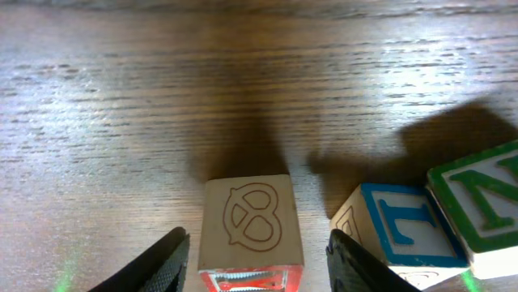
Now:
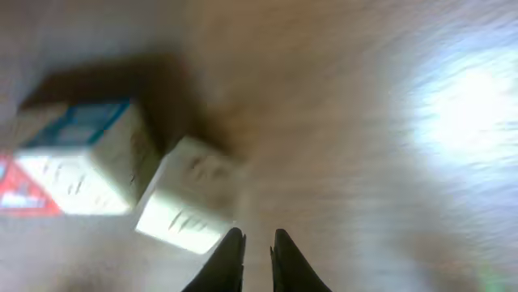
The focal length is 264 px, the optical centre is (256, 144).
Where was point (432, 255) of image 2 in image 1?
hidden
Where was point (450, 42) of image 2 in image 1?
out of view
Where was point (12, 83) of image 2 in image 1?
[143, 152]
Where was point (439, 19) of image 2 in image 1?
out of view
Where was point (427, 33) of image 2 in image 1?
out of view
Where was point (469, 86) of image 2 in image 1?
out of view
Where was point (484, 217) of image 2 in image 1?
out of view
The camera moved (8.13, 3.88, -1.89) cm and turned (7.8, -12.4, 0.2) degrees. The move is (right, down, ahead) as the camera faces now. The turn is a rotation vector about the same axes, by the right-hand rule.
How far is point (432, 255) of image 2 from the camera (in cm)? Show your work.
In image 1: hidden, so can't triangulate
Depth ≈ 14.1 cm
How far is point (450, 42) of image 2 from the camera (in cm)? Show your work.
In image 1: out of view, so can't triangulate
Depth ≈ 7.6 cm
